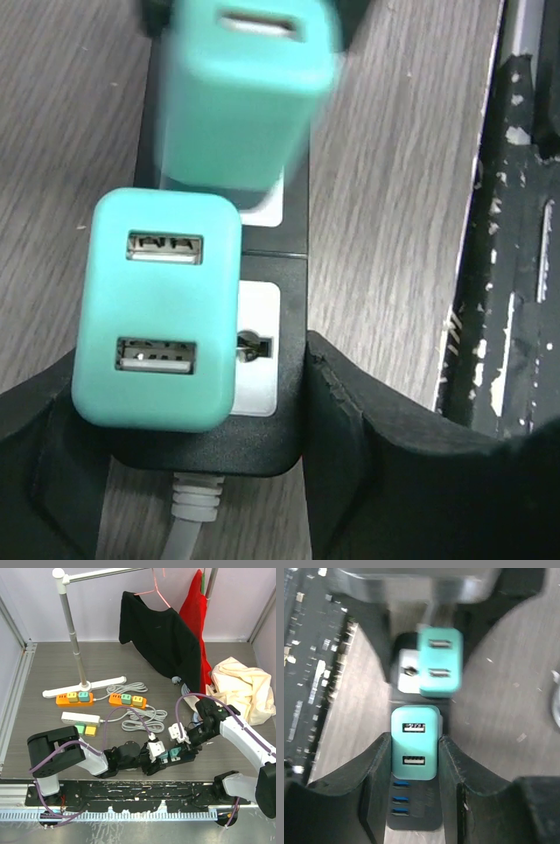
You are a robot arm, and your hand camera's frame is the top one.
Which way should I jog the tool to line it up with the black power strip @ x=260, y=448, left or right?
right
